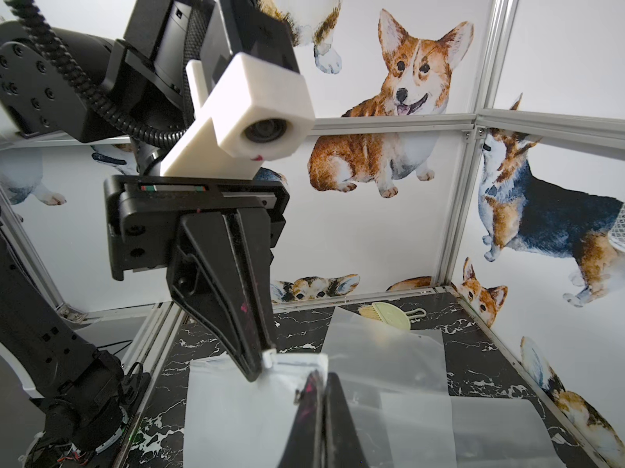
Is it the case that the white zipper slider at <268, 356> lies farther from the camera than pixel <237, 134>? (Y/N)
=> Y.
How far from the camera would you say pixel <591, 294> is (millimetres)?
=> 382 mm.
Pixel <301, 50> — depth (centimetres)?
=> 51.2 cm.
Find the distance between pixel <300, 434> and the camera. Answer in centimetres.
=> 6.5 cm.
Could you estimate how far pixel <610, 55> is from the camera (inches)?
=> 13.5 in.
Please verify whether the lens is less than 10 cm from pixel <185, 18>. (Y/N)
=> N.
